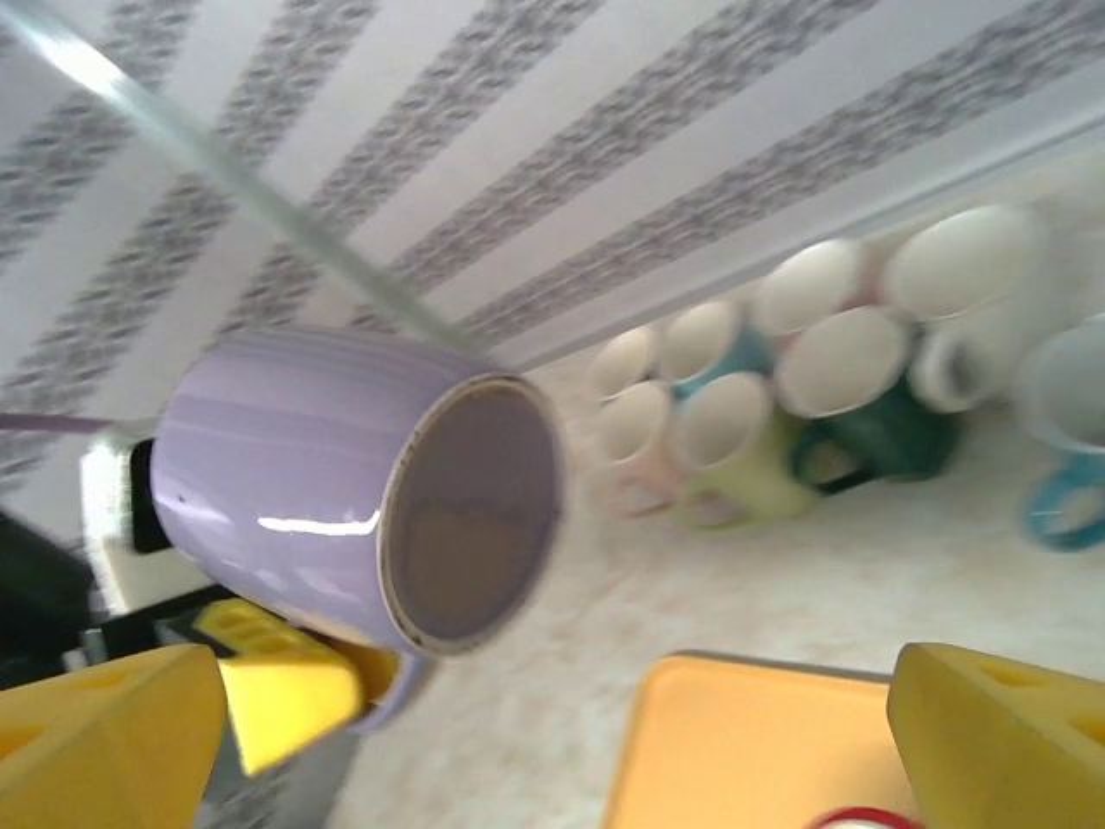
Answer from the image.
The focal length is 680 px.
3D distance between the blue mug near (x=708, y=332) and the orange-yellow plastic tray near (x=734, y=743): 0.322 metres
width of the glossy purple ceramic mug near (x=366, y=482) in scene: 0.075 metres
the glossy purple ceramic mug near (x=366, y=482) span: 0.110 metres
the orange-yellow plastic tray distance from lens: 0.454 metres
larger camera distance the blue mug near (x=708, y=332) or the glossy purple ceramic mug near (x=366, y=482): The blue mug
